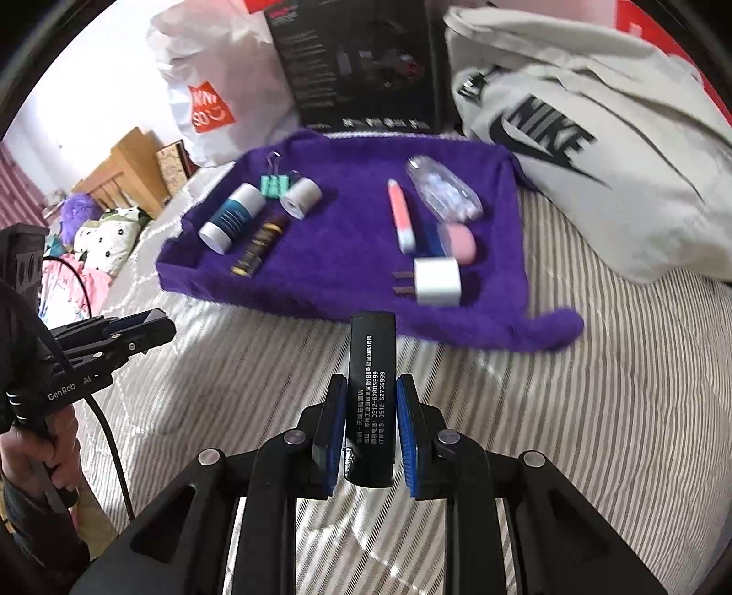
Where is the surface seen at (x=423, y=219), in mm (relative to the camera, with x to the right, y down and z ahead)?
(45, -81, 235)

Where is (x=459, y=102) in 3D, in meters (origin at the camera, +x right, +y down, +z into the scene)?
(0.104, -0.251, 0.258)

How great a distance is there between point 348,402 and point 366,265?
13.2cm

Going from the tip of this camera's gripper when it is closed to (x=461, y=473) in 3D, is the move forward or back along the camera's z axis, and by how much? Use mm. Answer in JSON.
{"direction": "back", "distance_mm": 69}

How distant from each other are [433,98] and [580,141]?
0.651ft

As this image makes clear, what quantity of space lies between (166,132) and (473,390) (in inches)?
38.32

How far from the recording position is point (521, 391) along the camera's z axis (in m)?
0.16

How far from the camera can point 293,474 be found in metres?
0.06

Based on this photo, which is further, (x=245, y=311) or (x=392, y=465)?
(x=245, y=311)

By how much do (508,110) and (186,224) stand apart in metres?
0.36

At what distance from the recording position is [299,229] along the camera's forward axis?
25.6 centimetres

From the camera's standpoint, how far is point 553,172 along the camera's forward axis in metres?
0.19

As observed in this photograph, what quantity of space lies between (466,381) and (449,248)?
0.09m

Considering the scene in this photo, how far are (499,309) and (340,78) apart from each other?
1.144 ft

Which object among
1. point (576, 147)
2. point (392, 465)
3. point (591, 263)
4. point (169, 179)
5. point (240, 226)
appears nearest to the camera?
point (392, 465)

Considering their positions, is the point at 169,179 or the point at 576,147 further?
the point at 169,179

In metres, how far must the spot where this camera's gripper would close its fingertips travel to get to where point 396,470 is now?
0.07

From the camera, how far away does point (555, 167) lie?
18.3 cm

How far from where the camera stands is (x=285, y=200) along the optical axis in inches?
9.92

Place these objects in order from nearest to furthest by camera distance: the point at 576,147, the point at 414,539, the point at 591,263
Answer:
the point at 414,539 → the point at 576,147 → the point at 591,263

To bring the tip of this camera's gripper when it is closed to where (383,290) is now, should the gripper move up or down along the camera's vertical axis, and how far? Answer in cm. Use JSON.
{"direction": "up", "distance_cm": 5.2}

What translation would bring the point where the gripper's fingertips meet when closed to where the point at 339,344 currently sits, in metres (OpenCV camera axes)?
(-0.024, -0.013, 0.068)

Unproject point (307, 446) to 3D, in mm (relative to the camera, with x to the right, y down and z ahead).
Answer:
(-19, 39, 74)

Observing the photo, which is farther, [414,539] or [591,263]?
[591,263]

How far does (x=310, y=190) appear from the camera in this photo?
251 mm

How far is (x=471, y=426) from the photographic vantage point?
15.5 centimetres

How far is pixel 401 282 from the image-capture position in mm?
208
